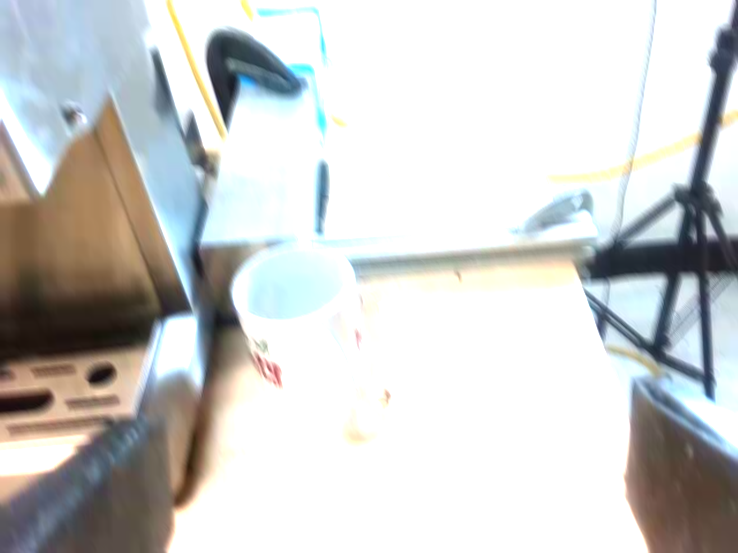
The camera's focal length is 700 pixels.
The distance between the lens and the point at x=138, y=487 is 9.6 centimetres.
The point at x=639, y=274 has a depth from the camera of 167.4 centimetres.
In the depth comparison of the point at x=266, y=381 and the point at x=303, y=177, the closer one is the point at x=266, y=381.
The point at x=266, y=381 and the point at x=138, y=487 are 39.4 centimetres apart.
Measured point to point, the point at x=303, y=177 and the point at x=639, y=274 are 126.5 centimetres apart.
